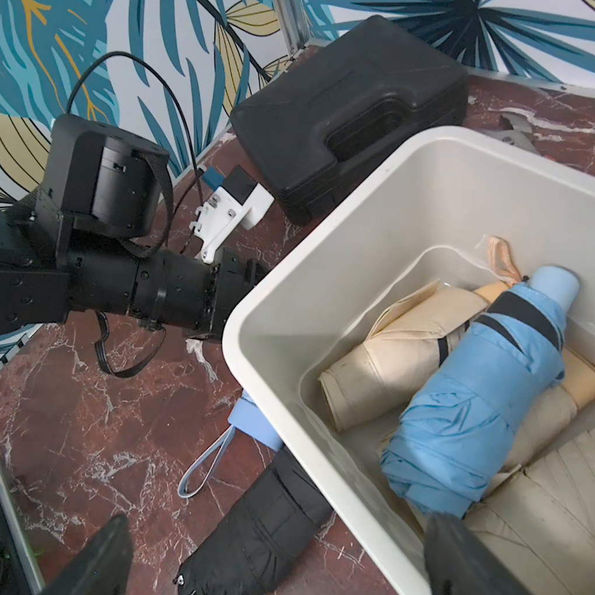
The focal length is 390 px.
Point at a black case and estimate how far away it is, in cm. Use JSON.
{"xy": [322, 125], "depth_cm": 43.9}
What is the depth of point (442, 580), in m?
0.09
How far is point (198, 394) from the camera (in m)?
0.41
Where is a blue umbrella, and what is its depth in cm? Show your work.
Location: (446, 452)
Edge pixels: (409, 501), (567, 272)
Size in pixels = sqrt((567 - 409)**2 + (501 - 272)**2) = 278 px
Real size ~ 16.7 cm
Depth = focal length * real size / size in pixels = 390 * 16.7 / 278 = 23.4 cm
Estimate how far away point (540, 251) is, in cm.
26.8
